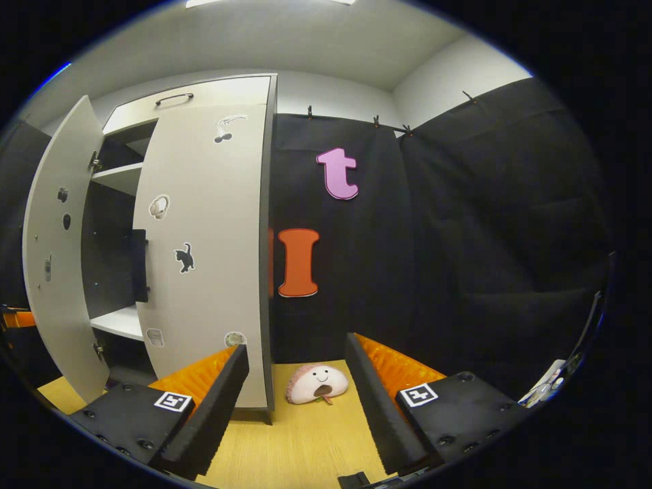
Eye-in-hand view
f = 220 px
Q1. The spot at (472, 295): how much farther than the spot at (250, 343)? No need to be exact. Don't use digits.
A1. forty-two centimetres

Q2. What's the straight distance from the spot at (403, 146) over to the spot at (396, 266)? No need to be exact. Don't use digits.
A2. eighty-three centimetres

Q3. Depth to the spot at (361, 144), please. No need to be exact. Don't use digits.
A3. one hundred eight centimetres

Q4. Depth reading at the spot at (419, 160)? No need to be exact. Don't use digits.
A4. one hundred eight centimetres

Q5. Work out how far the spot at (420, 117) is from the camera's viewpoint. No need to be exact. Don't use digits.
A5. one hundred forty centimetres

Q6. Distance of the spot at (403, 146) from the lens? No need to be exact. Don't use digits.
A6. one hundred sixteen centimetres

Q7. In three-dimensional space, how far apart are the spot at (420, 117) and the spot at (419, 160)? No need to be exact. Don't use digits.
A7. seventy-eight centimetres

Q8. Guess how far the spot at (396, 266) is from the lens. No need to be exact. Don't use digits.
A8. one hundred one centimetres

